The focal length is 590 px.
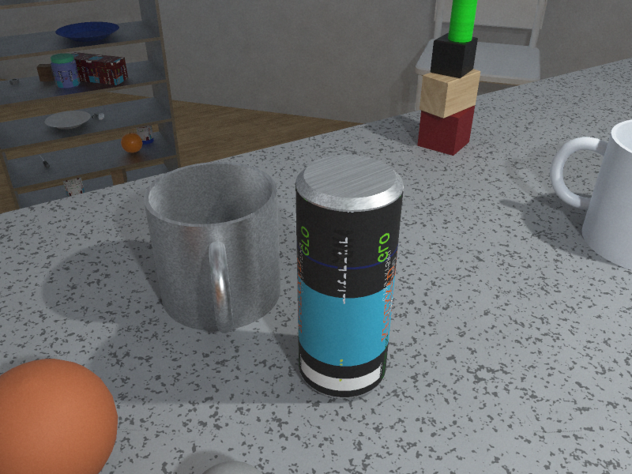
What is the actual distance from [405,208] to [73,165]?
191.2cm

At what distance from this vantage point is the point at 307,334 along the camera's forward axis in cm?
32.5

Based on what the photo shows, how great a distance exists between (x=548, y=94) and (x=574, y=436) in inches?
21.65

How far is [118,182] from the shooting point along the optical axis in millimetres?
2296

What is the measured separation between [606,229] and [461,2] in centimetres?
24.6

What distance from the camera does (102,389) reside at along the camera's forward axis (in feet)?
0.940

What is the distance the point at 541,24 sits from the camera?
2.311 m

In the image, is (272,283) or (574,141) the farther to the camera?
(574,141)

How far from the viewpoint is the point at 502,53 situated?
7.534 ft

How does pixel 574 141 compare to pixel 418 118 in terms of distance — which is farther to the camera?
pixel 418 118

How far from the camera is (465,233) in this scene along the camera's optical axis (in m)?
0.490

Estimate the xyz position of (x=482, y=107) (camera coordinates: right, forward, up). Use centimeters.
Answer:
(20.3, 72.4, 15.9)

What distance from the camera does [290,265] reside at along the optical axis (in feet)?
1.484

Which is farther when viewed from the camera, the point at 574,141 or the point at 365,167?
the point at 574,141

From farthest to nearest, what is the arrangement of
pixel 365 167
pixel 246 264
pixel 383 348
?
pixel 246 264, pixel 383 348, pixel 365 167

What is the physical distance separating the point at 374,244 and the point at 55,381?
0.524 feet

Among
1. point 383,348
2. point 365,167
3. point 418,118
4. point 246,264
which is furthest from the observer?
point 418,118

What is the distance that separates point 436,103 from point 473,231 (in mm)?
158

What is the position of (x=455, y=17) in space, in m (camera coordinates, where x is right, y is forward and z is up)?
(0.131, 0.556, 0.206)

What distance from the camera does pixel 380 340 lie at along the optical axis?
32.5 centimetres

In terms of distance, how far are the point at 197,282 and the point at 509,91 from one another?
56.1cm

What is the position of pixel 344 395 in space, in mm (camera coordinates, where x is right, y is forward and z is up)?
(16, 338, -90)

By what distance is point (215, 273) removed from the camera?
33.3cm
